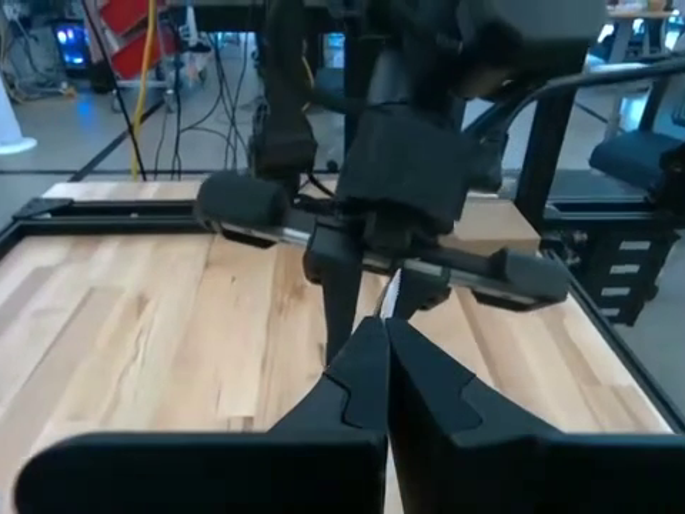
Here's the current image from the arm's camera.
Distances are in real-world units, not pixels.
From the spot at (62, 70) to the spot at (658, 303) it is 4782 millimetres.
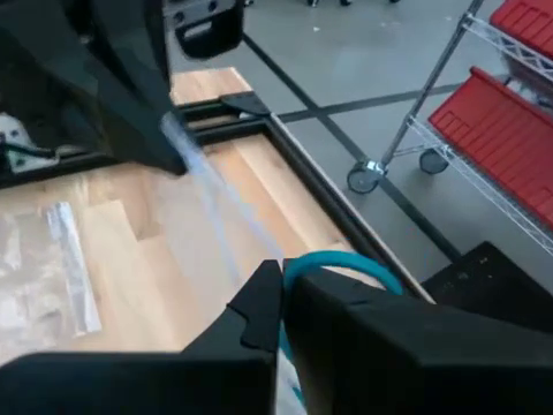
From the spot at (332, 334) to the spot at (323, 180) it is 435 millimetres.
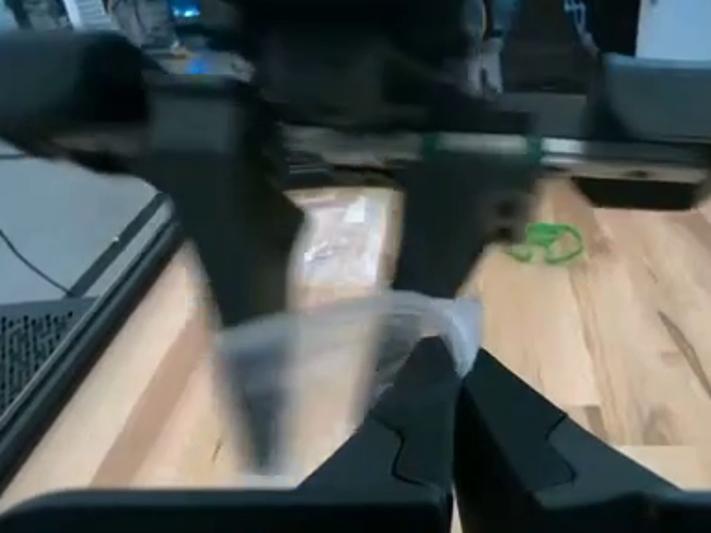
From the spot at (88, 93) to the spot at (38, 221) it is 2607 millimetres.
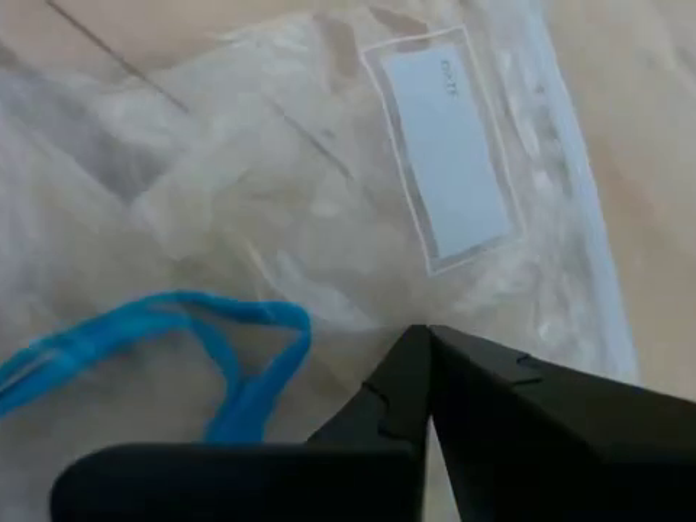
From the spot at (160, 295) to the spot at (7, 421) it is 34 millimetres.
